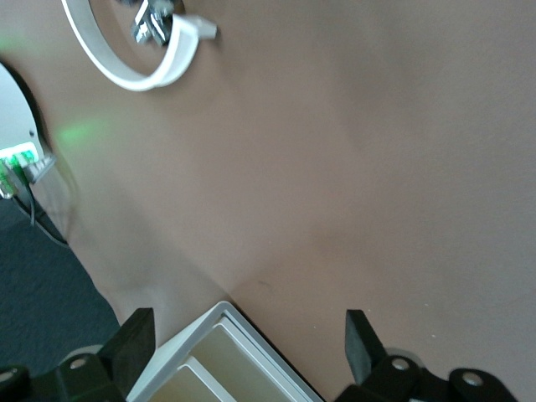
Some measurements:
lateral delta fingertips to the metal clip seen at (142, 33)
Spell it out.
Left ten centimetres
Would the gripper still be short of the metal clip seen at (142, 33) after advancing 8 centimetres in the direction it points?
Yes
